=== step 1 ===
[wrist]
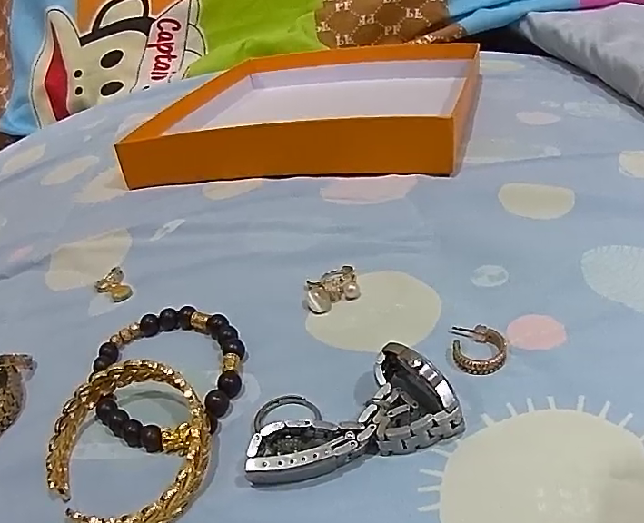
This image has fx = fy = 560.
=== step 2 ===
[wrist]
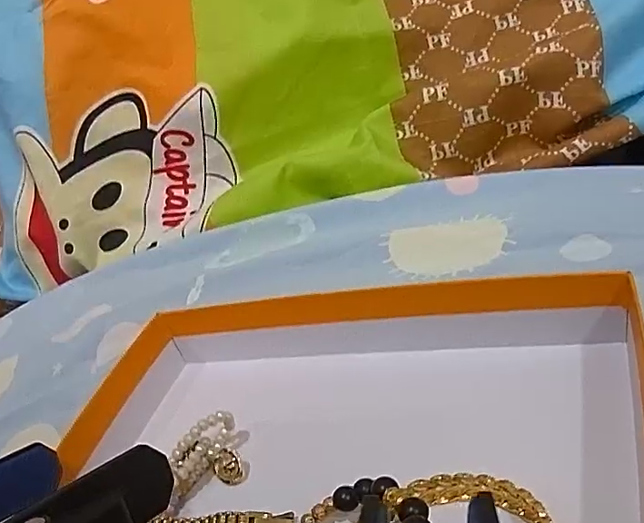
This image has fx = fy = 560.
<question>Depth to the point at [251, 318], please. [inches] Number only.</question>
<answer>9.5</answer>
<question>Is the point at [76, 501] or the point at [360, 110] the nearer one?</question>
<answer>point at [76, 501]</answer>
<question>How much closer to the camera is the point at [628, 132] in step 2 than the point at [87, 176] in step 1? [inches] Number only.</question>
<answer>3.5</answer>
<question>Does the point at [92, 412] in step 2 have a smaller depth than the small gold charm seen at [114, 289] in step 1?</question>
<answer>Yep</answer>
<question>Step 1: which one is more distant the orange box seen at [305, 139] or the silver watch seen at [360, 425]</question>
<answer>orange box</answer>
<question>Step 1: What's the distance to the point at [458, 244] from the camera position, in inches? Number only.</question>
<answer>9.0</answer>
